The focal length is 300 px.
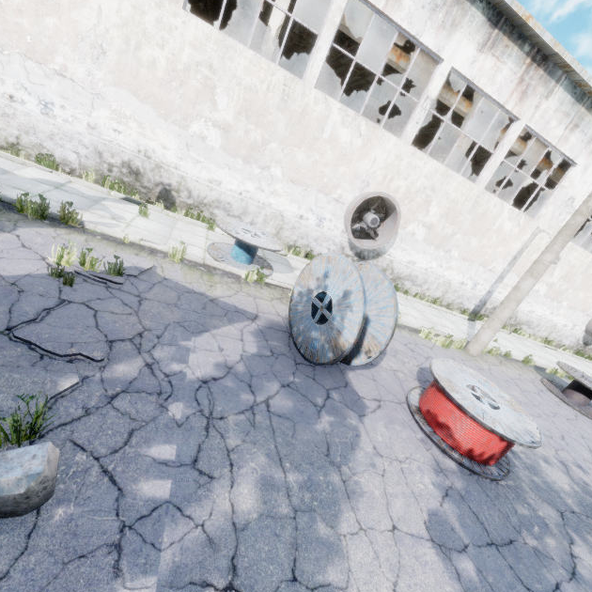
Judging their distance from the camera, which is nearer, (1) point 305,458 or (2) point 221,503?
(2) point 221,503

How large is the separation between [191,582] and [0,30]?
40.6 feet

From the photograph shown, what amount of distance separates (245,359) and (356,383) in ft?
7.43

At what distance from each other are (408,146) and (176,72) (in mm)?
8061

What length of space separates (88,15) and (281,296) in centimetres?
887

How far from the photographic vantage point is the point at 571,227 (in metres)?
8.85

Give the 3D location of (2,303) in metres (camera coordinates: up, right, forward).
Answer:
(-0.09, -3.90, 3.99)

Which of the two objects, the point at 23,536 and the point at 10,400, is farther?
the point at 10,400

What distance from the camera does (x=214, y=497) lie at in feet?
9.83

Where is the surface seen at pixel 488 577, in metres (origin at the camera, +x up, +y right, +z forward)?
(-3.26, 2.22, 3.48)

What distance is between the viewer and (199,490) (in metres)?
3.00

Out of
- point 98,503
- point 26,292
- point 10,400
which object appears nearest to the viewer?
point 98,503

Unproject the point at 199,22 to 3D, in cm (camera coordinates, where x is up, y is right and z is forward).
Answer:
(758, -267, 833)

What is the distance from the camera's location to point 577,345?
19.4m

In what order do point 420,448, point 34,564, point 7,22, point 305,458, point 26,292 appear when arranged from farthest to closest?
point 7,22 → point 420,448 → point 26,292 → point 305,458 → point 34,564

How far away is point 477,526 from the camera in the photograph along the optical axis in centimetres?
406

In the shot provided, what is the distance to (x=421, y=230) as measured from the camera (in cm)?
1296

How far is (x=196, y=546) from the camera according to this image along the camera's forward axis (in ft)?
8.52

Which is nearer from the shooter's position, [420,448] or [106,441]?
[106,441]

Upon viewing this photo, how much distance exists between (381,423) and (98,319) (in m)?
4.79

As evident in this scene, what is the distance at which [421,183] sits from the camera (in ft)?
39.2

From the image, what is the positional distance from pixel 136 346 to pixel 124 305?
3.39 feet

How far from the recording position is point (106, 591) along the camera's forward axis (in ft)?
7.07
